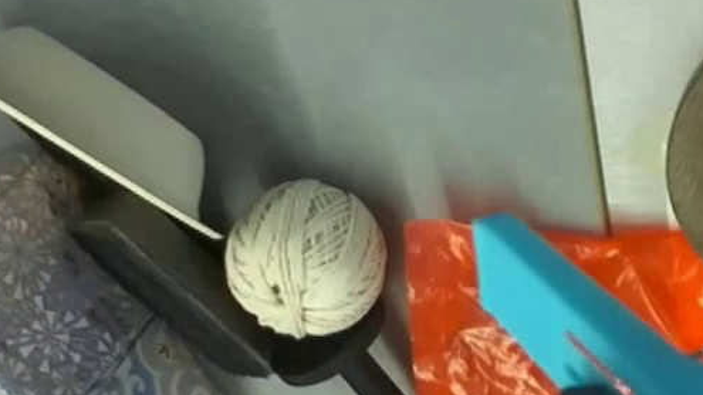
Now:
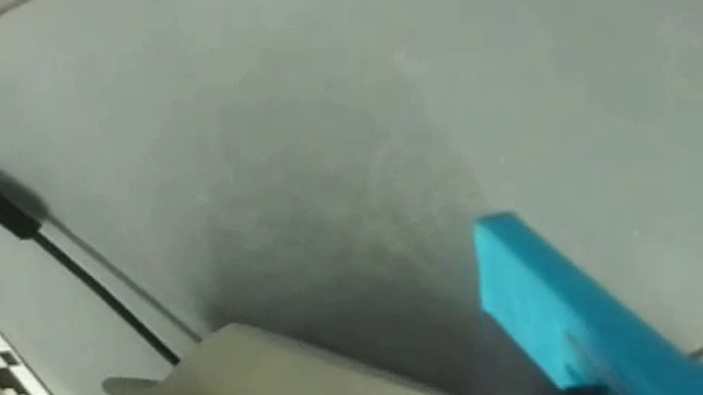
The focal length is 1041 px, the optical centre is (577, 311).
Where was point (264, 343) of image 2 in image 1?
[49, 45]
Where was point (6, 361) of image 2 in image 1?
out of view
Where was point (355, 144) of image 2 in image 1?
out of view
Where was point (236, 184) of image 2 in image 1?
out of view
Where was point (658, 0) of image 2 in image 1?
out of view
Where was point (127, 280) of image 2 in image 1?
out of view
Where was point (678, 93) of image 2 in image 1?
out of view
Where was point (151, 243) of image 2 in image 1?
out of view
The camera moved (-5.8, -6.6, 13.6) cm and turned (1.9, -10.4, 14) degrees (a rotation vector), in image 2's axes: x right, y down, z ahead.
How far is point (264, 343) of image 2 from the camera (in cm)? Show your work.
Match in image 1: (49, 45)
Lens distortion: small
Corrected for the turn = (49, 45) rotated by (-1.9, 10.4, -14) degrees = (230, 202)
Disparity in y = 202 − 343 = -141 px
Pixels from centre = 202 − 311 = -109 px
Depth = (focal length × move down − pixels from centre × move ahead) ÷ disparity = (1041 × (-6.6) − (-109) × 13.6) ÷ (-141) = (-6870.6 − (-1482.4)) ÷ (-141) = -5388.2 ÷ (-141) = 38.2 cm
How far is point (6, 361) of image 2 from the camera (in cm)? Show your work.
Match in image 1: out of view, so can't triangulate
Depth ≈ 51.7 cm
